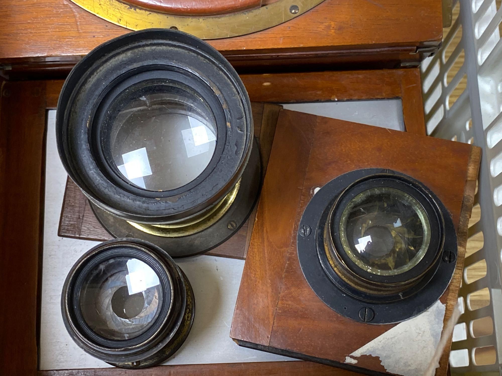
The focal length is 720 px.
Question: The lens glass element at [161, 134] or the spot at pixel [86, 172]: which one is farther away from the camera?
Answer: The lens glass element at [161, 134] is more distant.

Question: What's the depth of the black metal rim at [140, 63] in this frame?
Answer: The camera is 0.351m from the black metal rim at [140, 63].

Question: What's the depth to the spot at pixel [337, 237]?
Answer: I'd estimate 0.354m.

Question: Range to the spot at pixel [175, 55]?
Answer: Estimated at 0.350m.

